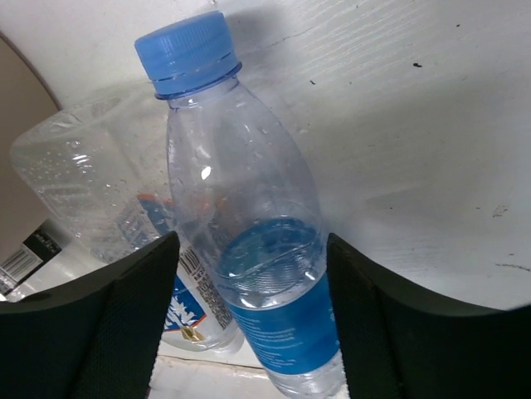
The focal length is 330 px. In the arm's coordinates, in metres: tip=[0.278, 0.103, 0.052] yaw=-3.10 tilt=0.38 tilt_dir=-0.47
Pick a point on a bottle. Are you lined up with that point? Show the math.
Bottle: at (246, 204)
Going straight down, the gripper lands at: (251, 240)
Gap right in the picture ≈ -0.004 m
Gap up in the picture ≈ 0.018 m
Picture right, in the arm's axes = (cos(yaw), sin(yaw)) = (cos(-3.10), sin(-3.10)) = (-0.999, -0.042)
Picture up, in the arm's axes = (-sin(yaw), cos(yaw)) = (0.042, -0.999)
Move = gap right × picture right + gap up × picture up = -0.004 × (-0.999, -0.042) + 0.018 × (0.042, -0.999) = (0.005, -0.018) m
Goal = tip + move = (0.278, 0.103) + (0.005, -0.018) = (0.283, 0.085) m
Length of the move = √(0.005² + (-0.018)²) = 0.019 m
Lined up (within 0.02 m)? 0.019 < 0.02, so yes
